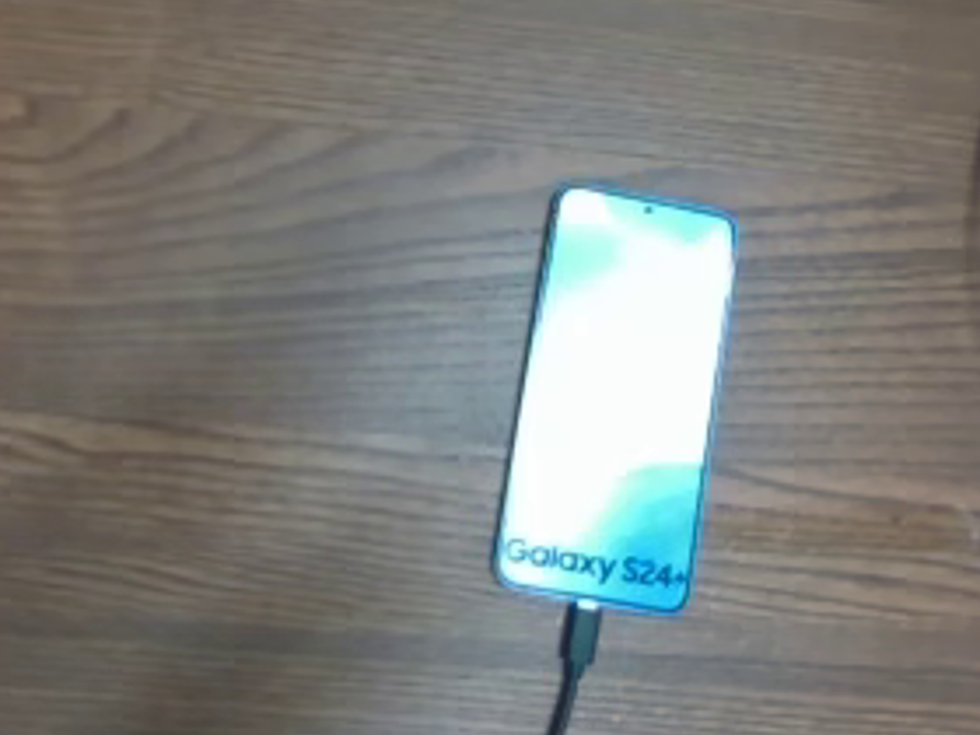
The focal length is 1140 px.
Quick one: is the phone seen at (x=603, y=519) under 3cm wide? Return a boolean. false
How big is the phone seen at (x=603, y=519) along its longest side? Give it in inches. 6.2in
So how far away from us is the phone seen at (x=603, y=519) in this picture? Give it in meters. 0.433m
